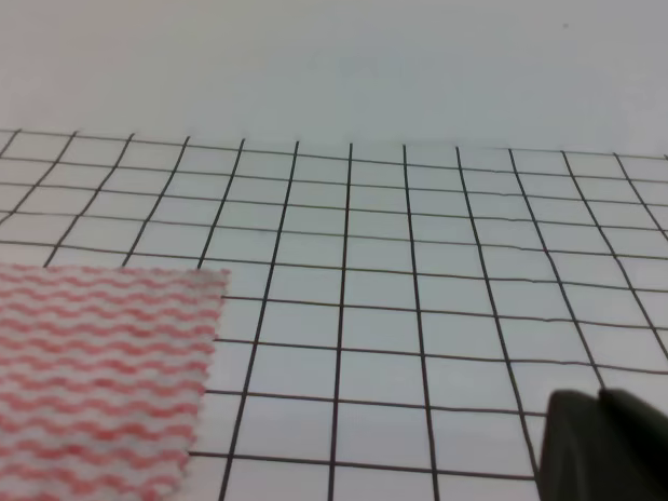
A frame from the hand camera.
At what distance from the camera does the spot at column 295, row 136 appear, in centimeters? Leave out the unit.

59.3

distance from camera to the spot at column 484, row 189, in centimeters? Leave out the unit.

55.9

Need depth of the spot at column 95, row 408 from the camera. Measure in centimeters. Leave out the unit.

33.0

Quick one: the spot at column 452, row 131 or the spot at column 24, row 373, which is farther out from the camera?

spot at column 452, row 131

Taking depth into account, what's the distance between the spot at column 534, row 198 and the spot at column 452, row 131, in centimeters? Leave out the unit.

9.7

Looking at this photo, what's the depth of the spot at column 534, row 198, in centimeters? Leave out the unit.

55.6

